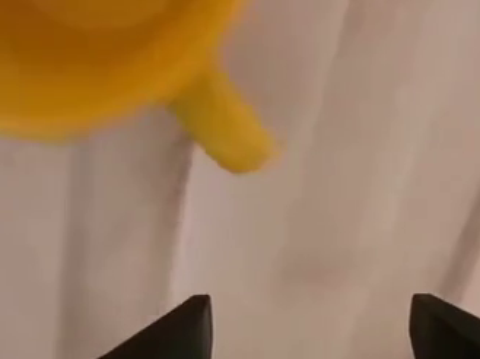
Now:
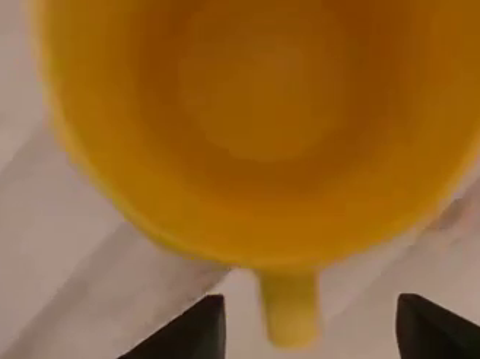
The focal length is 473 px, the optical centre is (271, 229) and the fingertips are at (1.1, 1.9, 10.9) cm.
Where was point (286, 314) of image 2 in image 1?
[220, 140]
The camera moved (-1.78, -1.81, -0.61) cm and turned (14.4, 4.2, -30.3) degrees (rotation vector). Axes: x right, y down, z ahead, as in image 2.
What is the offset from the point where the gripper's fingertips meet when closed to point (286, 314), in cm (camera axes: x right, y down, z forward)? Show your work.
In image 1: (220, 140)
Lens distortion: small
Without the rotation = (220, 140) rotated by (-14.4, -4.2, 30.3) degrees = (208, 232)
Parallax in y = 232 - 314 = -82 px
Pixels from centre = 232 - 229 = 3 px
Depth = (focal length · move down - pixels from centre · move ahead) / parallax = (473 · (-1.81) - 3 · (-0.61)) / (-82) = (-856.13 - (-1.83)) / (-82) = -854.3 / (-82) = 10.4 cm
Right of the camera = (x - centre x) · depth / focal length = (286 - 271) · 10.4 / 473 = 0.3 cm
Down from the camera = (y - centre y) · depth / focal length = (314 - 229) · 10.4 / 473 = 1.9 cm
Offset = (right, down, depth) - fingertips = (0.3, 1.9, 10.4) - (1.1, 1.9, 10.9) = (-0.8, 0.0, -0.5) cm
Between the fingers? yes
